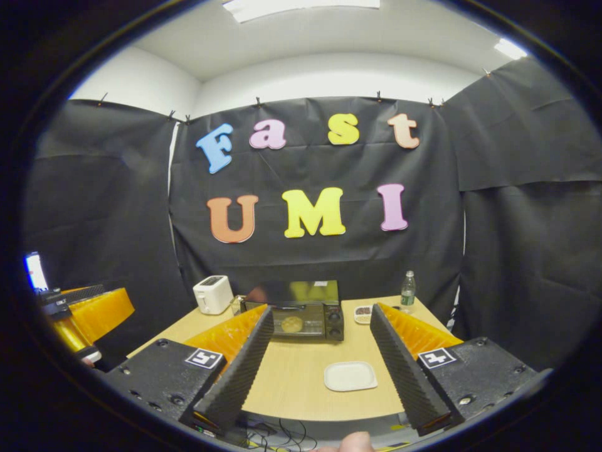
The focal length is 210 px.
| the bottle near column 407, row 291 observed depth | 0.688 m |
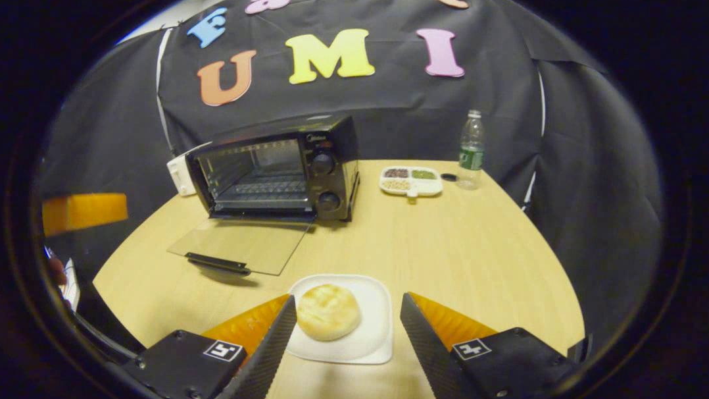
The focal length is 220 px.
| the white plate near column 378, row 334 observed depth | 0.193 m |
